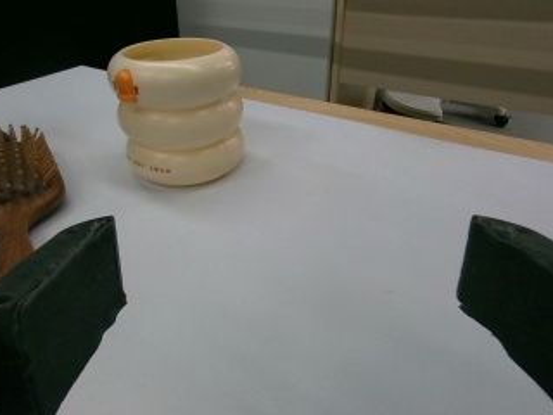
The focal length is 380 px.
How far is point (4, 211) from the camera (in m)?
0.262
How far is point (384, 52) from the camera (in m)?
1.346
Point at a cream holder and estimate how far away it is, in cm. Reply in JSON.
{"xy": [171, 75], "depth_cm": 25.8}
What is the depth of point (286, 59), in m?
1.532
